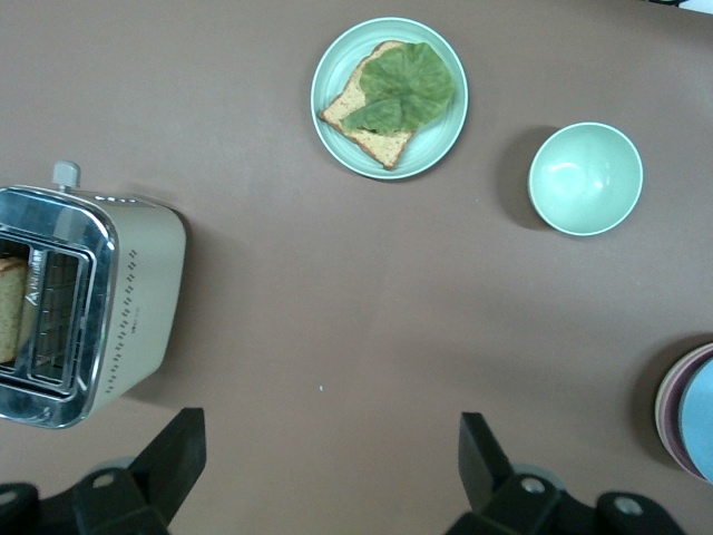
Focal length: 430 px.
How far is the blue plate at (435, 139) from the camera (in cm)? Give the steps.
Actual size ≈ 19.9 cm
Edge pixels: (311, 98), (467, 98)
Size in pixels = 467 - 311 = 156 px
Distance from the camera = focal length · actual size / size in pixels = 430 · 19.9 / 156 = 54.9 cm
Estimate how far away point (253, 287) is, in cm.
60.5
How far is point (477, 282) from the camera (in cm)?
59.0
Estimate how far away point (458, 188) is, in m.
0.576
